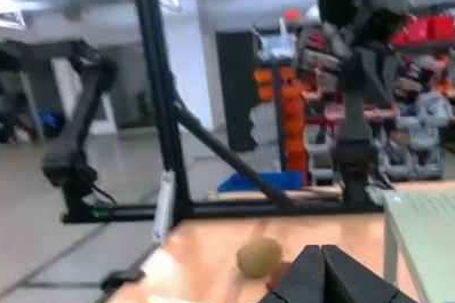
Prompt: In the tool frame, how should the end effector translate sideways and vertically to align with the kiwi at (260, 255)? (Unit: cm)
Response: 4.4 centimeters to the left and 20.9 centimeters down.

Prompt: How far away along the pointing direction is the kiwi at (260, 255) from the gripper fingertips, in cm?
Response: 36.7 centimeters.

